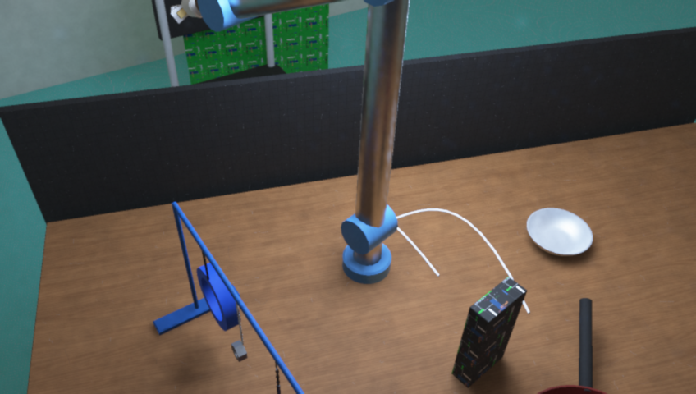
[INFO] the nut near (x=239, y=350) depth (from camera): 907 mm.
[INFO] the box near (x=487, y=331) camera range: 942 mm.
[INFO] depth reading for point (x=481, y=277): 1232 mm.
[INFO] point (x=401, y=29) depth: 864 mm.
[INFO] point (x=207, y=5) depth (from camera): 1040 mm.
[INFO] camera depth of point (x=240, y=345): 909 mm.
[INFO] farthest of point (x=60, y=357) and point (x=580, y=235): Point (x=580, y=235).
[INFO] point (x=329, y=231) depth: 1310 mm.
